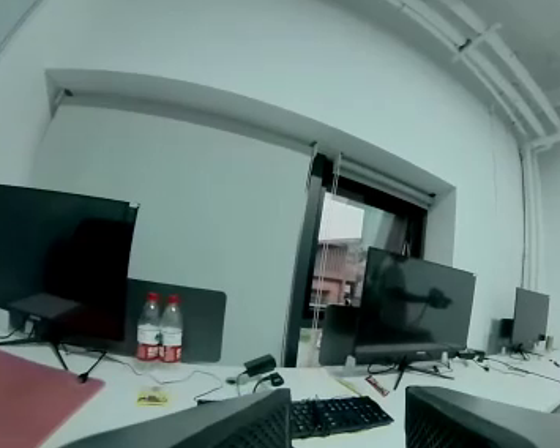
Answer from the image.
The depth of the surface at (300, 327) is 105 cm.
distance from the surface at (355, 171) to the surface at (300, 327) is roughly 85 cm
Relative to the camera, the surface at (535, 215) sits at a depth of 137 cm.
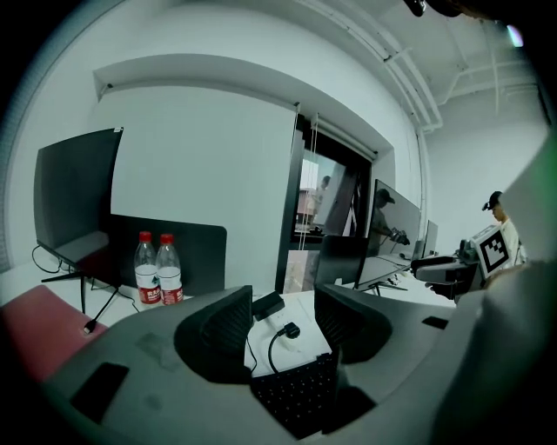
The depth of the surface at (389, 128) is 79 cm.
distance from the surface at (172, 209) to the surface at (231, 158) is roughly 34 cm
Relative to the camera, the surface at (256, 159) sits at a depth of 58 cm.
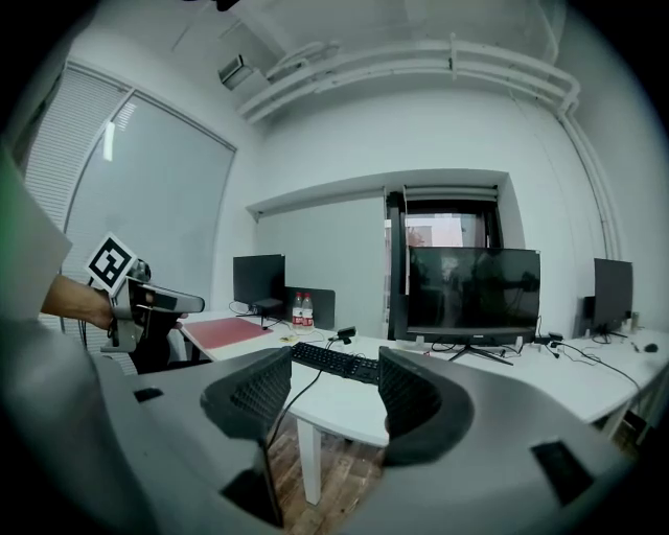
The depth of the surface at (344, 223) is 114 cm.
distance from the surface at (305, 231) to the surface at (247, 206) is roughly 72 cm
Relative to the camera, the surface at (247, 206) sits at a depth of 139 cm.
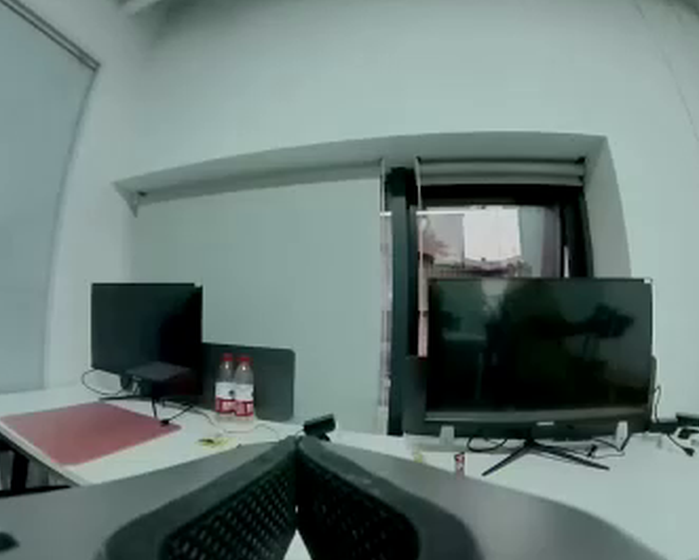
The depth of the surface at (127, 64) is 130 cm.
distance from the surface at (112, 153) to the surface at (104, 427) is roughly 132 cm
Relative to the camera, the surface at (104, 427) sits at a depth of 70 cm.
